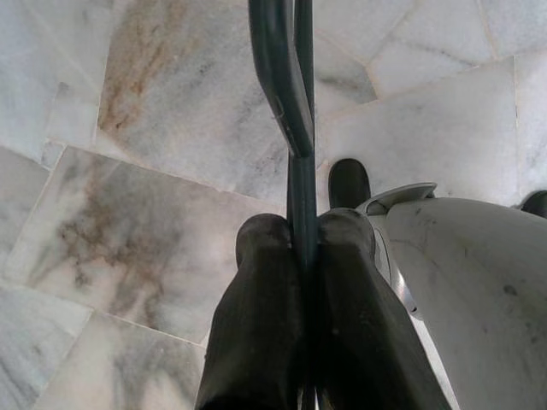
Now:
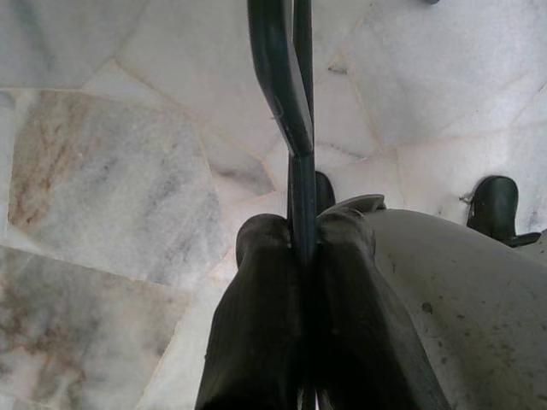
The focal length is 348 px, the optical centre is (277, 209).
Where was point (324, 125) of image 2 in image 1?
[436, 30]
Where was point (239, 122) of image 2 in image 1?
[346, 25]
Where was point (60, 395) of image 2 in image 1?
[136, 309]
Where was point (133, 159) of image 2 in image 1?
[231, 63]
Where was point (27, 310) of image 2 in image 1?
[110, 219]
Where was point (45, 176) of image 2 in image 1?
[138, 79]
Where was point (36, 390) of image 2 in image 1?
[113, 303]
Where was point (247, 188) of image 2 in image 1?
[348, 95]
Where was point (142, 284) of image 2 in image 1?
[229, 196]
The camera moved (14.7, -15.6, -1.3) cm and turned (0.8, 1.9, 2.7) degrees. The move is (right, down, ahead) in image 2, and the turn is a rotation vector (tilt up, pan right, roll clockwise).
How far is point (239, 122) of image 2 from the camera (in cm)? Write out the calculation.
Same point in image 1: (346, 25)
Lens distortion: small
Corrected for the turn = (346, 25) rotated by (-0.8, -1.9, -2.7) degrees = (325, 29)
Parallax in y = 29 - 122 = -93 px
Pixels from centre = 29 - 209 = -180 px
Depth = (focal length × move down - pixels from centre × move ahead) / parallax = (348 × (-15.6) - (-180) × (-1.3)) / (-93) = (-5428.8 - 234) / (-93) = -5662.8 / (-93) = 60.9 cm
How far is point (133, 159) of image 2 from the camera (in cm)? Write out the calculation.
Same point in image 1: (231, 63)
Lens distortion: small
Corrected for the turn = (231, 63) rotated by (-0.8, -1.9, -2.7) degrees = (213, 71)
Parallax in y = 71 - 159 = -88 px
Pixels from centre = 71 - 209 = -138 px
Depth = (focal length × move down - pixels from centre × move ahead) / parallax = (348 × (-15.6) - (-138) × (-1.3)) / (-88) = (-5428.8 - 179.4) / (-88) = -5608.2 / (-88) = 63.7 cm
